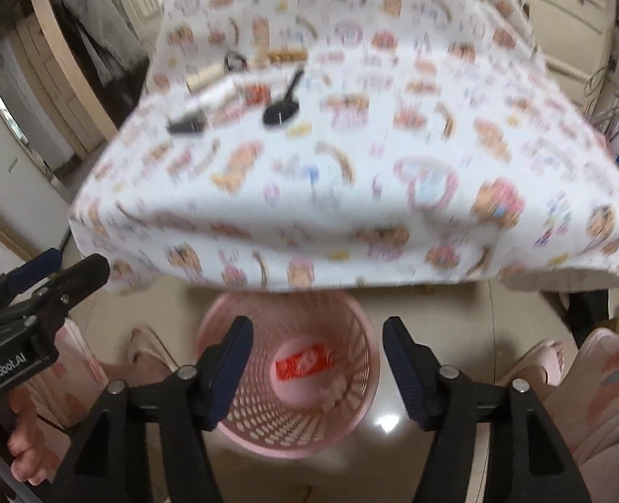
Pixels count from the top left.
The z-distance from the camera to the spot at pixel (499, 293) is 459 mm.
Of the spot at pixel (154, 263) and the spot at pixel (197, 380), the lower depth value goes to the spot at pixel (197, 380).
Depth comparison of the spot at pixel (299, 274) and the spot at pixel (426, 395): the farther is the spot at pixel (299, 274).
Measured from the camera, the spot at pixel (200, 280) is 226 mm away.
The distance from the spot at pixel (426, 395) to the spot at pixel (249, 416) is 338 mm.
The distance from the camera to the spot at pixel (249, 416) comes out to 315 mm.
